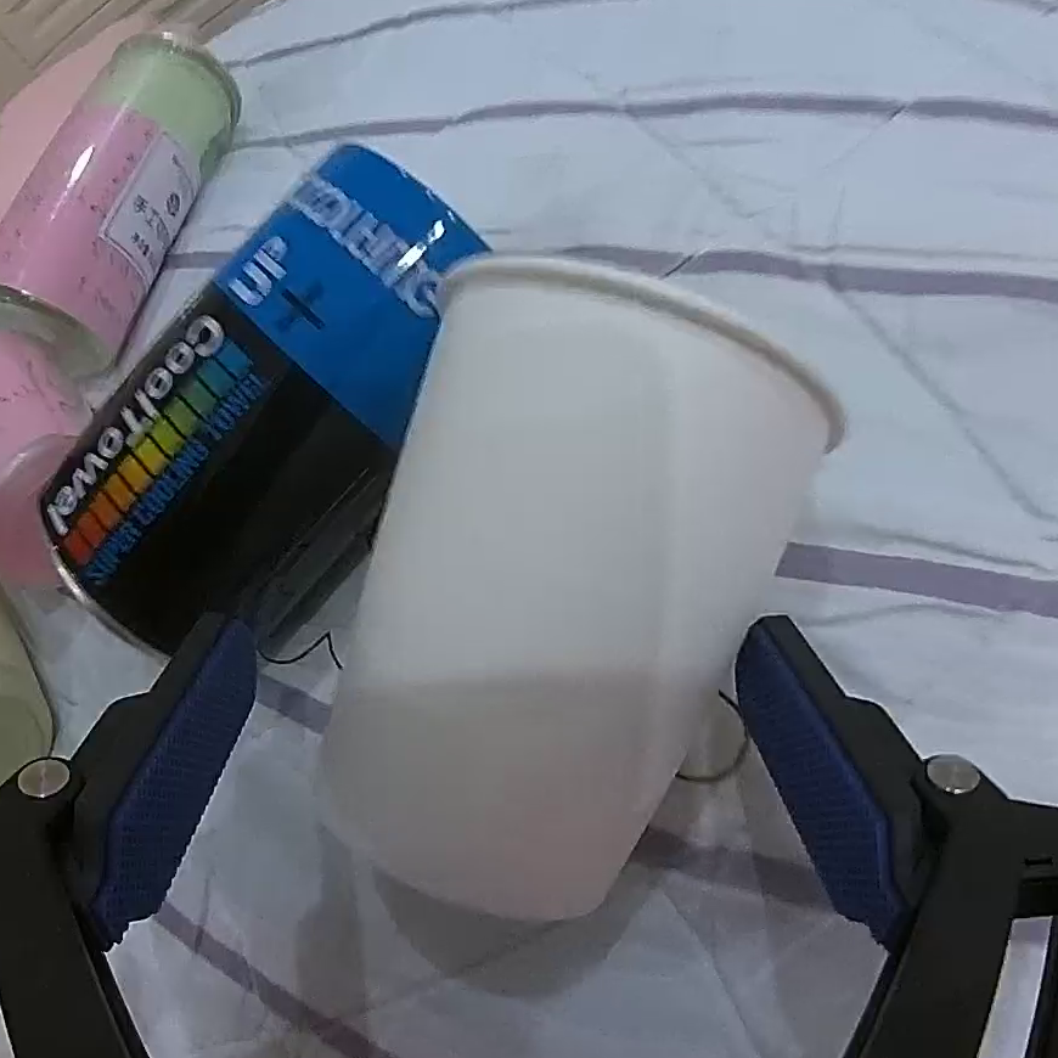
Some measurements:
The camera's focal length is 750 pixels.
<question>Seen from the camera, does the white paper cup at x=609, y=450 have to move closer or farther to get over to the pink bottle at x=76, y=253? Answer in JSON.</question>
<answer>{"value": "farther"}</answer>
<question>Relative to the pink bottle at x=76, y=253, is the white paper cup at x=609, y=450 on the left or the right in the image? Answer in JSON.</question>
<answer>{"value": "right"}</answer>
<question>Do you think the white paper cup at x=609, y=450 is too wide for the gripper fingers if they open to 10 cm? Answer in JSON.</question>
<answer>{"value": false}</answer>
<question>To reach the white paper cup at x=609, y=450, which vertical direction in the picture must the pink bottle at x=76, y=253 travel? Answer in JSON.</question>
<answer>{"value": "down"}</answer>
